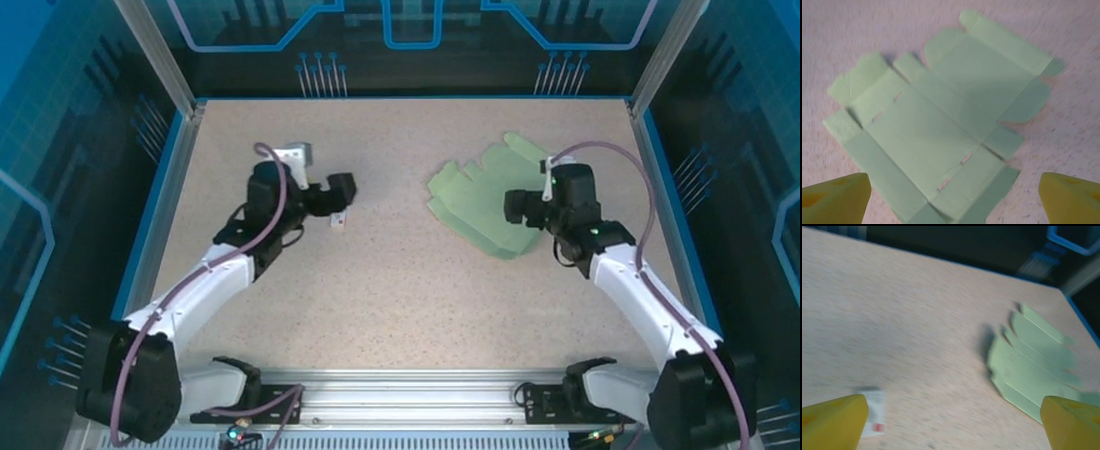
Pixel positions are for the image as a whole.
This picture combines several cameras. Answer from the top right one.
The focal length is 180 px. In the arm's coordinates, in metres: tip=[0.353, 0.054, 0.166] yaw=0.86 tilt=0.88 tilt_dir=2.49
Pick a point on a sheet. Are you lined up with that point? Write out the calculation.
Sheet: at (941, 126)
Where the gripper would land, going straight down: (964, 190)
Gap right in the picture ≈ -0.029 m
Gap up in the picture ≈ 0.087 m
Picture right, in the arm's axes = (cos(yaw), sin(yaw)) = (cos(0.86), sin(0.86)) = (0.652, 0.758)
Picture up, in the arm's axes = (-sin(yaw), cos(yaw)) = (-0.758, 0.652)
Move = gap right × picture right + gap up × picture up = -0.029 × (0.652, 0.758) + 0.087 × (-0.758, 0.652) = (-0.085, 0.035) m
Target = tip + move = (0.353, 0.054) + (-0.085, 0.035) = (0.268, 0.089) m
Length of the move = √((-0.085)² + 0.035²) = 0.092 m
Lined up (within 0.02 m)? 0.092 ≥ 0.02, so no
